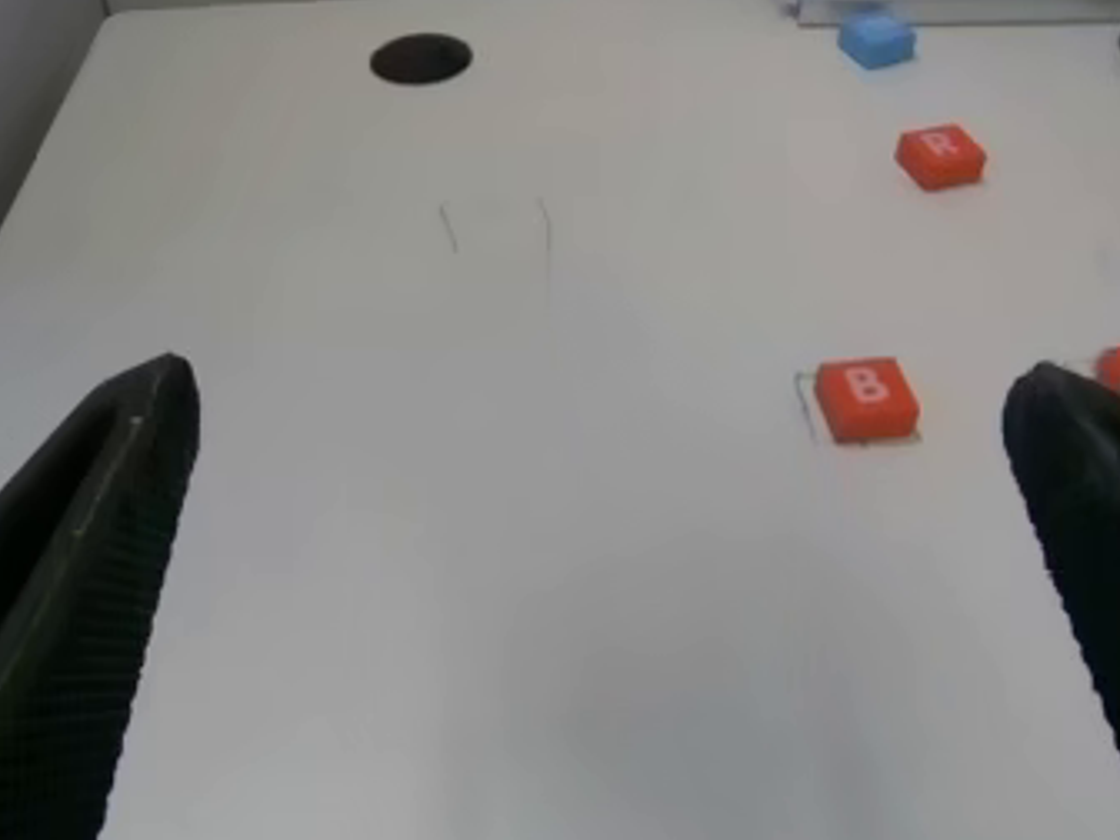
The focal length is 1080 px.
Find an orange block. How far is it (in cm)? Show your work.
Location: (868, 398)
Edge pixels: (820, 406), (916, 394)
Size in the image = sqrt((916 - 820)^2 + (406 - 394)^2) = 97 px
True size: about 3.6 cm
Distance = focal length * true size / size in the image = 1080 * 3.6 / 97 = 40.1 cm
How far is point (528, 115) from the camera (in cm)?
57.2
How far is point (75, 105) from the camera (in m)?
0.599
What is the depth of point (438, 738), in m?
0.329
